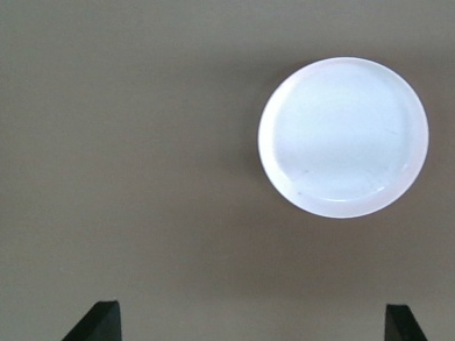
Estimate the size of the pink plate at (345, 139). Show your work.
Real span ≈ 18.8 cm
Edge pixels: (257, 137), (428, 137)
Apparent span = 428 − 257 = 171 px
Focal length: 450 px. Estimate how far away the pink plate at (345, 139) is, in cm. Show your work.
Distance from the camera = focal length × real span ÷ apparent span = 450 × 18.8 ÷ 171 = 49.5 cm
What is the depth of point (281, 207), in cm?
54.4
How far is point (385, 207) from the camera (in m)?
0.538
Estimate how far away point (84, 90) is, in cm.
50.9
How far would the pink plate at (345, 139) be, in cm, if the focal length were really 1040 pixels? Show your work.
Distance from the camera = focal length × real span ÷ apparent span = 1040 × 18.8 ÷ 171 = 114.3 cm
